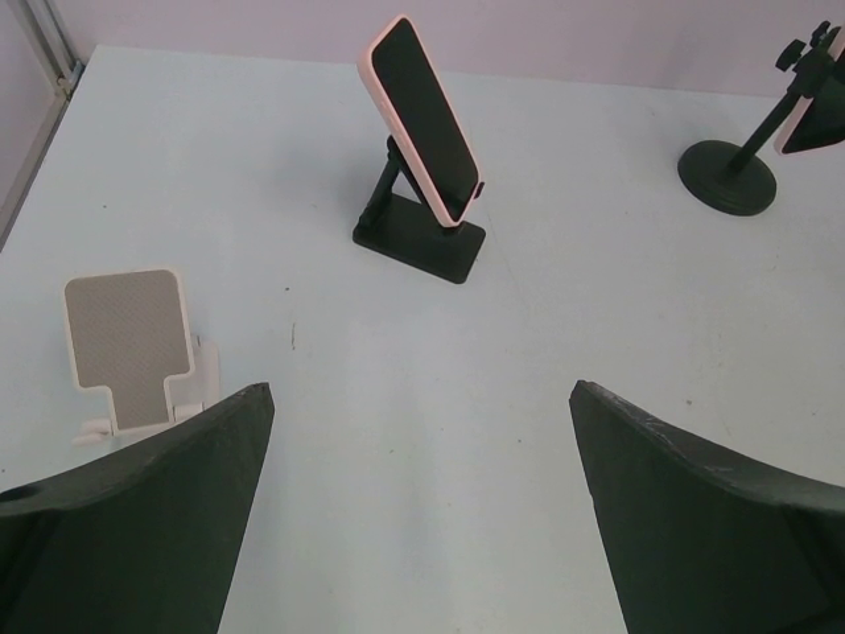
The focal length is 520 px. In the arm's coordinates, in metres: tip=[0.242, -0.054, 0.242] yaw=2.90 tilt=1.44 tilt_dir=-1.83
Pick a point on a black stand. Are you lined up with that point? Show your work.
Black stand: pixel (398, 227)
Where the gripper would land if lowered vertically: (383, 533)
Offset right in the image ≈ 0.004 m
Offset up in the image ≈ 0.270 m
Image right, in the arm's axes = (cos(yaw), sin(yaw)) = (cos(2.90), sin(2.90)) = (-0.971, 0.239)
Image up, in the arm's axes = (-sin(yaw), cos(yaw)) = (-0.239, -0.971)
Move = offset right × image right + offset up × image up = 0.004 × (-0.971, 0.239) + 0.270 × (-0.239, -0.971) = (-0.068, -0.261) m
New position = tip + move = (0.242, -0.054) + (-0.068, -0.261) = (0.174, -0.315) m
Length of the move = √((-0.068)² + (-0.261)²) = 0.270 m
Lined up (within 0.02 m)? 0.270 ≥ 0.02, so no
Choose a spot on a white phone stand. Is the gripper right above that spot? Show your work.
White phone stand: pixel (136, 353)
Where the gripper would land if lowered vertically: (383, 533)
Offset right in the image ≈ -0.150 m
Offset up in the image ≈ 0.078 m
Image right, in the arm's axes = (cos(yaw), sin(yaw)) = (cos(2.90), sin(2.90)) = (-0.971, 0.239)
Image up, in the arm's axes = (-sin(yaw), cos(yaw)) = (-0.239, -0.971)
Move = offset right × image right + offset up × image up = -0.150 × (-0.971, 0.239) + 0.078 × (-0.239, -0.971) = (0.127, -0.112) m
New position = tip + move = (0.242, -0.054) + (0.127, -0.112) = (0.369, -0.166) m
Length of the move = √(0.127² + (-0.112)²) = 0.169 m
Lined up (within 0.02 m)? 0.169 ≥ 0.02, so no
